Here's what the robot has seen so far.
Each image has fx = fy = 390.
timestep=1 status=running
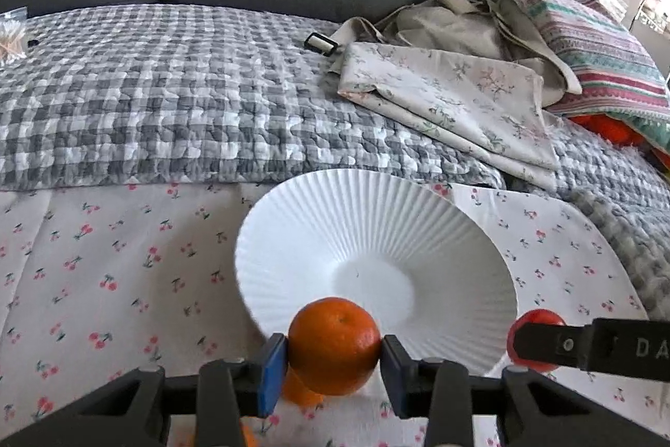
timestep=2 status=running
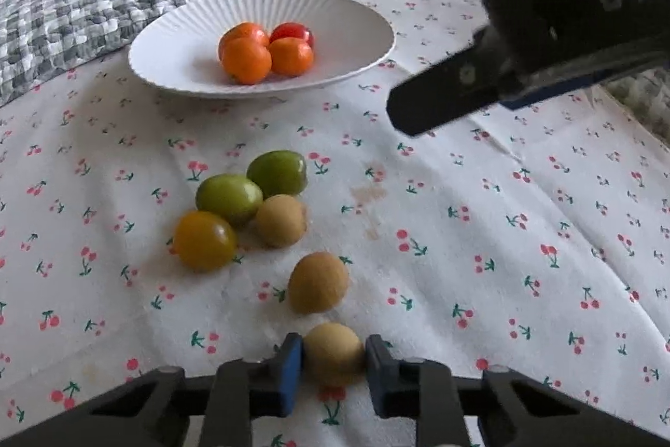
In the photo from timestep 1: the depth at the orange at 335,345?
about 5.4 inches
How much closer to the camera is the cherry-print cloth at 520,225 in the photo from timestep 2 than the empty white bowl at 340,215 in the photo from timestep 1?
4.2 inches
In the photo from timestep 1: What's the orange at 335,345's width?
about 1.4 inches
